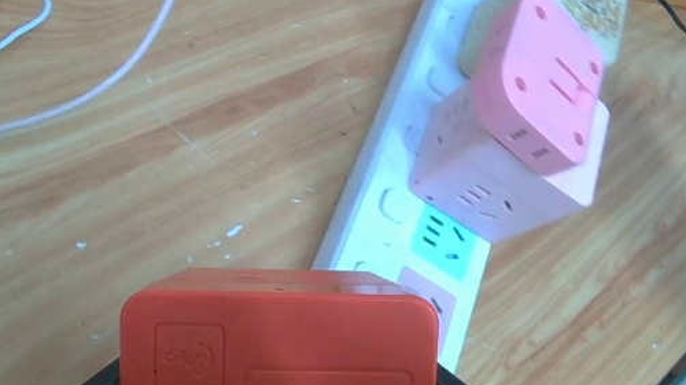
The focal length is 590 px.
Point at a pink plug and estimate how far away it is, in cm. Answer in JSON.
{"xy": [537, 76], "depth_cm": 22.8}
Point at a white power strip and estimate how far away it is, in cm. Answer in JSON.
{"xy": [391, 237], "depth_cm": 28.2}
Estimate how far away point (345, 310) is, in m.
0.109
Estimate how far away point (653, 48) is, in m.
0.463
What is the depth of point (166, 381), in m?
0.109
